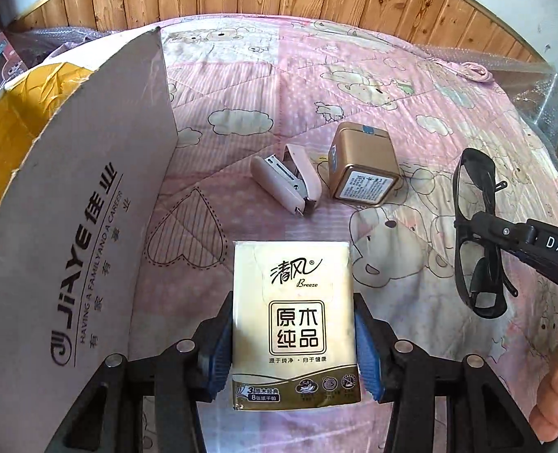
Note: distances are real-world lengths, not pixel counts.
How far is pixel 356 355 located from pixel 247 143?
20.2cm

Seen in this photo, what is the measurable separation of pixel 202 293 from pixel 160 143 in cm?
12.3

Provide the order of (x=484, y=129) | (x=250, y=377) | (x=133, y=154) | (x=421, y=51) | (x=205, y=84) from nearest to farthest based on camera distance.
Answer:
(x=250, y=377), (x=133, y=154), (x=205, y=84), (x=484, y=129), (x=421, y=51)

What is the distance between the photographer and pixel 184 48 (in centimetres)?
33.8

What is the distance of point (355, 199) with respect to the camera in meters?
0.203

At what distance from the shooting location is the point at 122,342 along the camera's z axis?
0.130 m

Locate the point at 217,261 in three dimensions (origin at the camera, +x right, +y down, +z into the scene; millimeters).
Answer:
(-44, 25, 174)

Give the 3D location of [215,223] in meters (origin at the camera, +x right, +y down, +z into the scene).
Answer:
(-0.048, -0.003, 0.188)

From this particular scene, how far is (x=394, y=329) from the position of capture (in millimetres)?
158

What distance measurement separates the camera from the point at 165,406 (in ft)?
0.164

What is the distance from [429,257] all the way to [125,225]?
0.234 metres

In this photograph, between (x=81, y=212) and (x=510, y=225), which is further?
(x=510, y=225)

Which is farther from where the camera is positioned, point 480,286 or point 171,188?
point 171,188

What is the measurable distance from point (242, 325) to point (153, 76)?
17.1 centimetres

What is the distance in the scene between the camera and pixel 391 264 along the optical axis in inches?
7.19

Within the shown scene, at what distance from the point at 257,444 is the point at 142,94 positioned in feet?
0.782

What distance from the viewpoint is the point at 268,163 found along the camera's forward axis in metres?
0.196

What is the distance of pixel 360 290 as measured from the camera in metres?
0.170

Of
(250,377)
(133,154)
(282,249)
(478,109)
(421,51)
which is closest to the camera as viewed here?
(250,377)

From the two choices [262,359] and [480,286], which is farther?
[480,286]

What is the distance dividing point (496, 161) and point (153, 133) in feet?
1.488

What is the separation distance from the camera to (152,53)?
129 mm

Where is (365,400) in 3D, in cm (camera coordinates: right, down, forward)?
(5.6, 11.7, 13.2)
